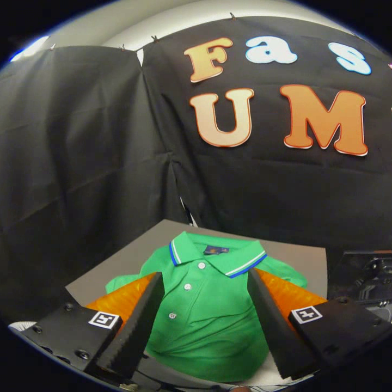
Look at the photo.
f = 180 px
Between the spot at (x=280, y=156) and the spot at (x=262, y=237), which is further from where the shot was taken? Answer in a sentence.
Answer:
Between the spot at (x=262, y=237) and the spot at (x=280, y=156), the one lying at greater depth is the spot at (x=262, y=237).
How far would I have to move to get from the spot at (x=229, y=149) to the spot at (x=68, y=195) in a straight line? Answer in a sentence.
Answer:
The spot at (x=229, y=149) and the spot at (x=68, y=195) sit about 74.7 centimeters from each other.
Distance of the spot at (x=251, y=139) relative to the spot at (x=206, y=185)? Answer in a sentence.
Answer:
A straight line from the spot at (x=206, y=185) to the spot at (x=251, y=139) would be 37.3 centimeters long.
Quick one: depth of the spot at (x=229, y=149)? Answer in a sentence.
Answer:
Relative to the camera, the spot at (x=229, y=149) sits at a depth of 79.8 centimeters.
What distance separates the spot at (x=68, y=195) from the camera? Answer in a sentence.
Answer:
The z-distance from the camera to the spot at (x=68, y=195) is 55.7 centimeters.
